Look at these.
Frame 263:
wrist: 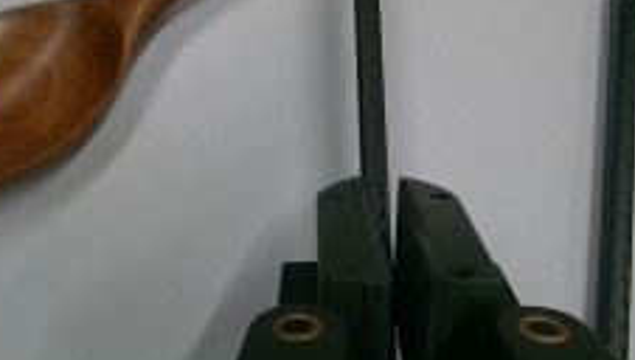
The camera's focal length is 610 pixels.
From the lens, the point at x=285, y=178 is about 136 mm away.
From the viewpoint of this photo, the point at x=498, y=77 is 154 mm away.
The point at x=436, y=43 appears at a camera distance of 158 mm.
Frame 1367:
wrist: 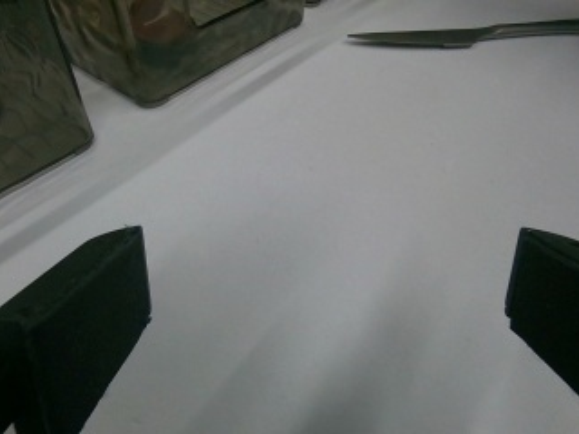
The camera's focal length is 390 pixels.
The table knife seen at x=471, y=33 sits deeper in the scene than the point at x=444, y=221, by 107 mm.
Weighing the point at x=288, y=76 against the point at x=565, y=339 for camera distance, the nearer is the point at x=565, y=339.
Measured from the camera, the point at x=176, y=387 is 127 mm away.
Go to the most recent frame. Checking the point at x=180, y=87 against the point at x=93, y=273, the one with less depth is the point at x=93, y=273.
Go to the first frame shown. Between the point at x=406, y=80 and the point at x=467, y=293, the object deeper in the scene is the point at x=406, y=80.
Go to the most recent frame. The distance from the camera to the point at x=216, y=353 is 136 mm.
